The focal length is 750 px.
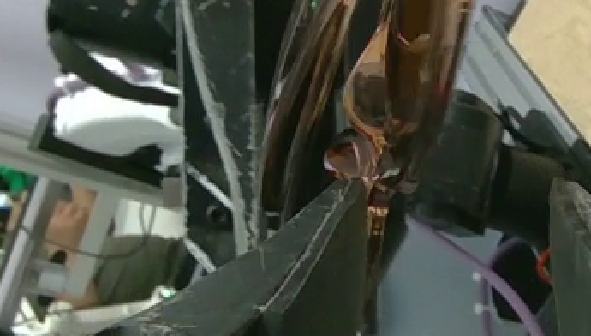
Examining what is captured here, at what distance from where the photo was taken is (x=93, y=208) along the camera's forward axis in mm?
1205

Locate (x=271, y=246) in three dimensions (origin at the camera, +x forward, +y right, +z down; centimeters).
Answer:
(11.0, -0.3, 1.1)

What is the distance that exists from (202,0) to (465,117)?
287 millimetres

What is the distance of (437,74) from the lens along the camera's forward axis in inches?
5.24

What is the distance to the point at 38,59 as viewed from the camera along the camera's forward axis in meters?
0.765

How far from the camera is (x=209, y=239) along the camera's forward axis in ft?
0.756

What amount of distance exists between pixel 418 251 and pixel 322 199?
64.7 cm

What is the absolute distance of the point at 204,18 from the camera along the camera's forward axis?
21.8 centimetres

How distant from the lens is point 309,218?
12.1 cm

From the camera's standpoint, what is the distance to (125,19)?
30.9 cm

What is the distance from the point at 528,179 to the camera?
49.7 centimetres

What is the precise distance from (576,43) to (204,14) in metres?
0.455

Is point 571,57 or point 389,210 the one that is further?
point 571,57

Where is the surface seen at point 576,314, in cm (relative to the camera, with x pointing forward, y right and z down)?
(11.2, 4.3, 2.3)

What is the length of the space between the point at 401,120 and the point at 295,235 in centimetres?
3.6

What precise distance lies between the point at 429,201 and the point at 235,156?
0.285 meters

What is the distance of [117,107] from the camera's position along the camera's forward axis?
507 mm

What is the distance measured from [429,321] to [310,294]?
0.627 m

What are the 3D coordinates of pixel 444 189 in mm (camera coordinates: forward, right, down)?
(464, 94, 14)
